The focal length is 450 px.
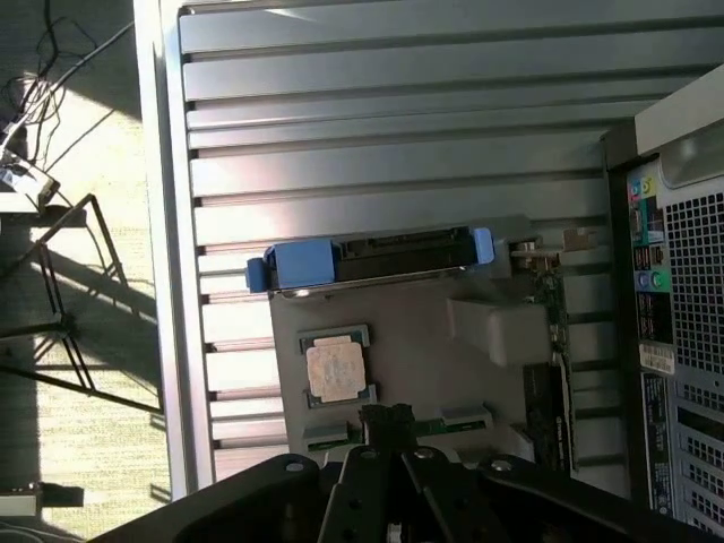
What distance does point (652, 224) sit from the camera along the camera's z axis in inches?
12.71

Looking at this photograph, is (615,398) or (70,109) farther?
(70,109)

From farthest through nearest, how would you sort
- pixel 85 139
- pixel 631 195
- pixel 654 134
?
pixel 85 139 > pixel 631 195 > pixel 654 134

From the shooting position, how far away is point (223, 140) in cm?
36.3

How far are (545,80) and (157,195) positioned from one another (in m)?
0.331

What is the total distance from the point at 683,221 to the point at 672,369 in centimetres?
10.5

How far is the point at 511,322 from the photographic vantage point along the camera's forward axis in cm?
22.1

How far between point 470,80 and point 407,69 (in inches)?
2.05

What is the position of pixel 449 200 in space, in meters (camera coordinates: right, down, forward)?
(0.072, -0.062, 0.363)

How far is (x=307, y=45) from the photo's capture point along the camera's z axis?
365mm

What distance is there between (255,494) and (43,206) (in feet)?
4.475

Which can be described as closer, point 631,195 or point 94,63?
point 631,195

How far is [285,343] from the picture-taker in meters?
0.356

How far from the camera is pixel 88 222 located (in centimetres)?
118.3

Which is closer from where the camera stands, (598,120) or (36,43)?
(598,120)

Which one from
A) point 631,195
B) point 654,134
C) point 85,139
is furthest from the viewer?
point 85,139

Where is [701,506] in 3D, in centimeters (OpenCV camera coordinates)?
(25.0, 16.8, 32.3)

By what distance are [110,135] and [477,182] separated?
3.820 ft

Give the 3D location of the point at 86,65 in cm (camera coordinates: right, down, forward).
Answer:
(-73.9, -57.2, 118.6)

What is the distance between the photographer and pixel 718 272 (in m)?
0.271

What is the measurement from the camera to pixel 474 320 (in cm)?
28.5

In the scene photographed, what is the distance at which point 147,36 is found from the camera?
1.200ft

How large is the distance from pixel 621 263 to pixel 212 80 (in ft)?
1.189
